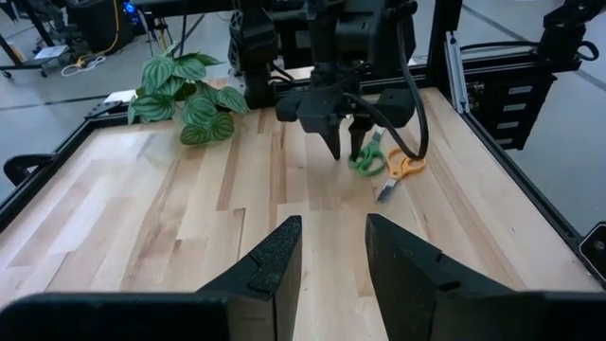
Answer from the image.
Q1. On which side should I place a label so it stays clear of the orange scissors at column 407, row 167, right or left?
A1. left

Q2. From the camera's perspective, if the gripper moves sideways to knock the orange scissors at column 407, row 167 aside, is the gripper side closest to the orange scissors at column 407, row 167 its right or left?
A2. right

